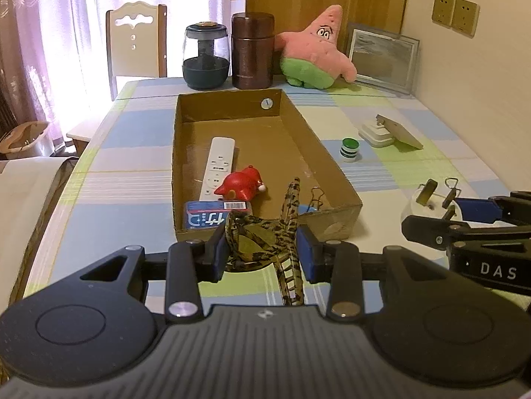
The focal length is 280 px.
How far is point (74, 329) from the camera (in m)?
0.04
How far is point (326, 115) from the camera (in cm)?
61.0
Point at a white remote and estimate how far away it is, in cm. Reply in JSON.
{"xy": [217, 165], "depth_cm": 42.5}
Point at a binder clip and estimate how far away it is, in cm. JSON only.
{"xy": [315, 195], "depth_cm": 40.8}
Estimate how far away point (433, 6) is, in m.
0.58
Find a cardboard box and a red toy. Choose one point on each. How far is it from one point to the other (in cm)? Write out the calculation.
Cardboard box: at (337, 170), depth ≈ 36.4 cm
Red toy: at (241, 184), depth ≈ 36.1 cm
Gap in the image plane ≈ 12.9 cm
Depth gap = 36.4 - 36.1 = 0.3 cm
Total distance = √(gap in the image plane² + depth gap²) = √(12.9² + 0.3²) = 12.9 cm
